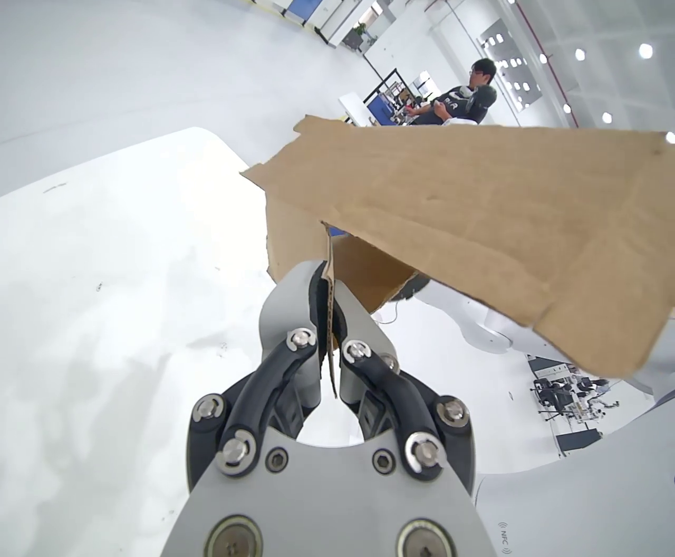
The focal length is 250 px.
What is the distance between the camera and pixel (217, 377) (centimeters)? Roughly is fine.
34 centimeters
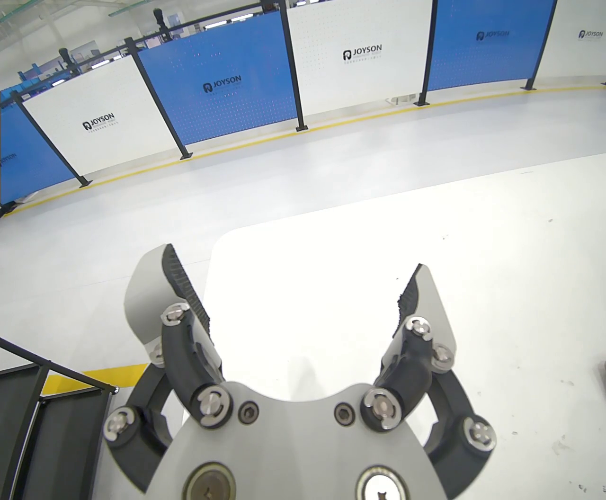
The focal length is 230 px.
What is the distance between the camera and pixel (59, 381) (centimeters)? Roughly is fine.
100 centimeters
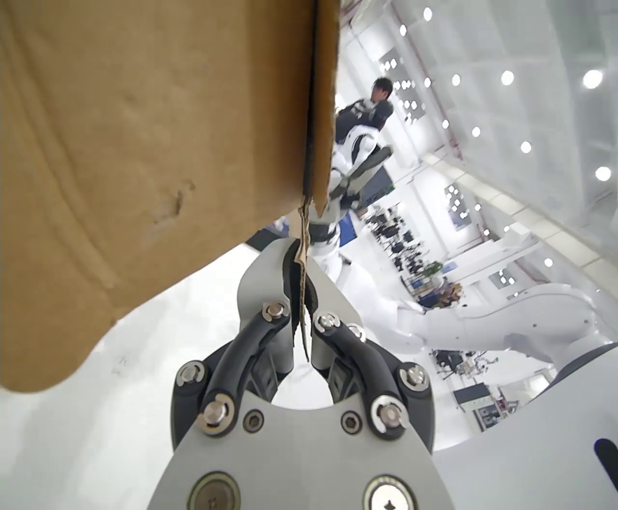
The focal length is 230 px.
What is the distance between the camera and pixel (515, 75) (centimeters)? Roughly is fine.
410 centimeters
